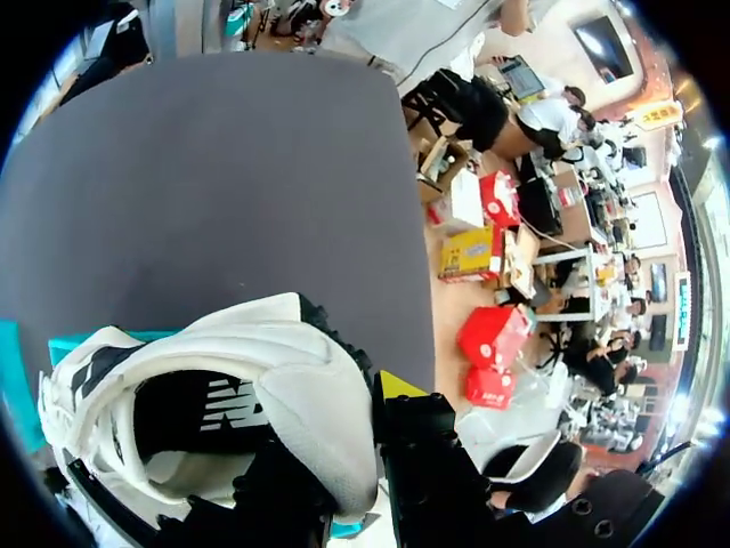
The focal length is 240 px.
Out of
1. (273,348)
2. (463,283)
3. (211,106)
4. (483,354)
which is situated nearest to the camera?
(273,348)

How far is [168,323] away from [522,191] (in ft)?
7.51

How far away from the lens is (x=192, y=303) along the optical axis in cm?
28.1

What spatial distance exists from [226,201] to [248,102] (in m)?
0.23

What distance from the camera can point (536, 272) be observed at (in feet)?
5.42

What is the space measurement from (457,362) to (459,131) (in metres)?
1.57

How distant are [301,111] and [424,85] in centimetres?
116.8

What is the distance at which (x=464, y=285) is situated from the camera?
1.49 m

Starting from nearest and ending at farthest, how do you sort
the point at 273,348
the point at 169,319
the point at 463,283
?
the point at 273,348, the point at 169,319, the point at 463,283

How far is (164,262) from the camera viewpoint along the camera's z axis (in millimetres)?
266

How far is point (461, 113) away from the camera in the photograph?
44.29 inches

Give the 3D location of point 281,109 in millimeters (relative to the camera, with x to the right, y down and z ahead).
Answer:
(-158, -328, 362)

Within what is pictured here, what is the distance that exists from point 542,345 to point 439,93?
2449mm

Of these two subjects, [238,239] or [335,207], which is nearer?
[238,239]

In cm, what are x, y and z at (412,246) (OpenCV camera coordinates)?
(9.1, -6.2, 43.8)

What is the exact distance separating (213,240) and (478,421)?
6.359 feet

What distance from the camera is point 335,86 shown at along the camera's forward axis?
41.7 cm

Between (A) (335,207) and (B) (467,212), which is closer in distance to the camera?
(A) (335,207)

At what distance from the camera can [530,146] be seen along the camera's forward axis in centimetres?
164.5

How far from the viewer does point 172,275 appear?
0.27 m

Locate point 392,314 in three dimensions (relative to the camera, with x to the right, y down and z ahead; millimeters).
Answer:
(51, 60, 407)

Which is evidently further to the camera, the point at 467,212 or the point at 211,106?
the point at 467,212

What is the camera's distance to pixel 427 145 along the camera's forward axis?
1276mm
